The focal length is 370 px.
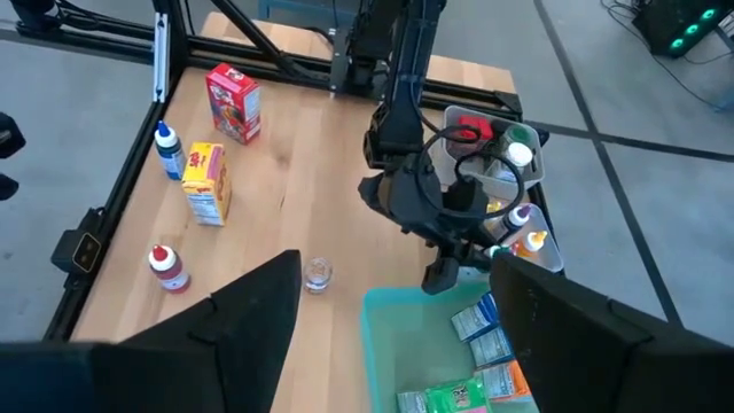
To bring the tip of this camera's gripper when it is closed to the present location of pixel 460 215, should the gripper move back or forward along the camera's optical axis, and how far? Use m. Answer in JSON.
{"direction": "forward", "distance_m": 0.325}

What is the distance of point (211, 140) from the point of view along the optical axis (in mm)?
667

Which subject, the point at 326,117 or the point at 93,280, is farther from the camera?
the point at 326,117

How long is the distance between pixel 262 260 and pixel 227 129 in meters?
0.25

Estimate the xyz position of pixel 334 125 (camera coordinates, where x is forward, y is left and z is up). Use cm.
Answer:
(74.3, 6.1, 15.6)

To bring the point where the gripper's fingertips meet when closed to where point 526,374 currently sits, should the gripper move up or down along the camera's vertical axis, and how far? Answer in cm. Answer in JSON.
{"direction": "down", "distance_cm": 2.2}

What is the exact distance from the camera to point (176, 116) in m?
0.68

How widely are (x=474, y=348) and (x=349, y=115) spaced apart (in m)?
0.49

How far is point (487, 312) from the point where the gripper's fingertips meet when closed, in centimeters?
41.9

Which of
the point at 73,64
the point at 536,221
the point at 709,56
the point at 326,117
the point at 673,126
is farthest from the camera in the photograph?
the point at 709,56

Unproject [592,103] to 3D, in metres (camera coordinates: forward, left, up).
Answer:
(2.410, -1.479, 0.651)

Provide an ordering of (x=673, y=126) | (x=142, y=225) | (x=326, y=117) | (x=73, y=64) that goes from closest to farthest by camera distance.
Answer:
(x=142, y=225) → (x=326, y=117) → (x=73, y=64) → (x=673, y=126)

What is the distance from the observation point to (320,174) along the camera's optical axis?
0.68 meters

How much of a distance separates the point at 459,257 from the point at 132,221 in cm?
48.3

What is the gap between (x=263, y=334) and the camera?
0.250 ft

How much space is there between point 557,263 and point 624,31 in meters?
3.37

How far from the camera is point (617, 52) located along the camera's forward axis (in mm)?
2820

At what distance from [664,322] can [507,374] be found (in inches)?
17.75

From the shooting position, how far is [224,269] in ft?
1.81

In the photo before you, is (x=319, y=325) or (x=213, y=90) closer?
(x=319, y=325)

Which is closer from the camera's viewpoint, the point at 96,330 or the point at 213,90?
the point at 96,330

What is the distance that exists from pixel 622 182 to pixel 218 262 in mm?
2260

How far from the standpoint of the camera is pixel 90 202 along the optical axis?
1413mm

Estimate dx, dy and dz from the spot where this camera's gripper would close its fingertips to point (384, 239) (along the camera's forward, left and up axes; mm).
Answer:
(525, -23, -41)

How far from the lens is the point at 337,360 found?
1.704ft

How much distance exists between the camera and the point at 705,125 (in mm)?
2530

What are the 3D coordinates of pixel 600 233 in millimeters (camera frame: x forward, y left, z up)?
(1855, -1178, -148)
